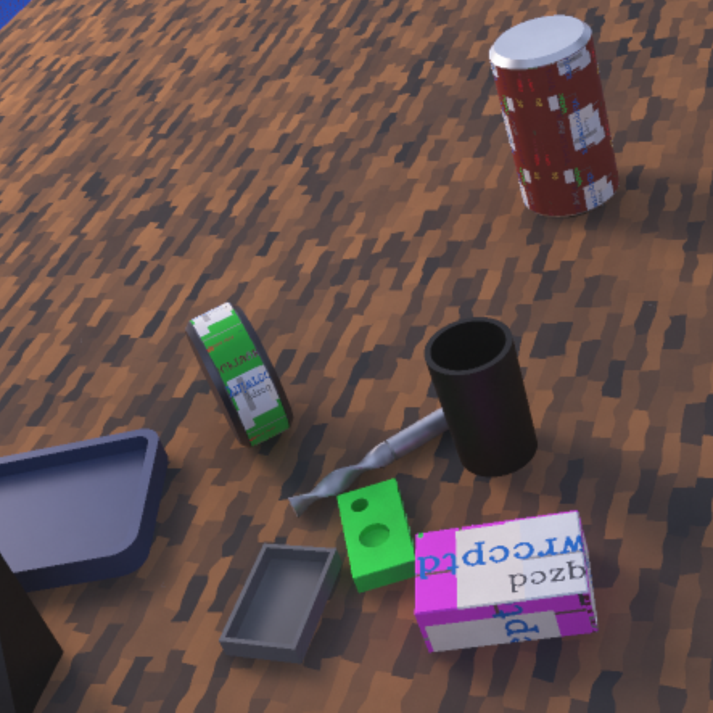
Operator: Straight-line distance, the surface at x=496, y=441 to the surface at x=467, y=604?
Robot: 11.2 cm.
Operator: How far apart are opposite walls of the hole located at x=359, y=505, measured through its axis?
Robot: 1.0 cm.
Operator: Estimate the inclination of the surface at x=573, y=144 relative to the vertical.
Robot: 0 deg.
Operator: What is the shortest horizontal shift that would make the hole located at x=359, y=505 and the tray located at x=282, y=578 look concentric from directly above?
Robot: 6.9 cm.
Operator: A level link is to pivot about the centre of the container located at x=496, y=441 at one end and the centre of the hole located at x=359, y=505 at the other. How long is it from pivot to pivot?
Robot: 8.4 cm.
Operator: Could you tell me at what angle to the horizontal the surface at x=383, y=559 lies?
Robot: 1 deg.
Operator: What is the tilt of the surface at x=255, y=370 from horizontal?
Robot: 57 deg.
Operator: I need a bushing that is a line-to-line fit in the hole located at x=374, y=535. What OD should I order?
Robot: 1.7 cm.
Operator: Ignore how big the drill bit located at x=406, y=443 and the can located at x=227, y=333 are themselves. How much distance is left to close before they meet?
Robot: 4.4 cm.
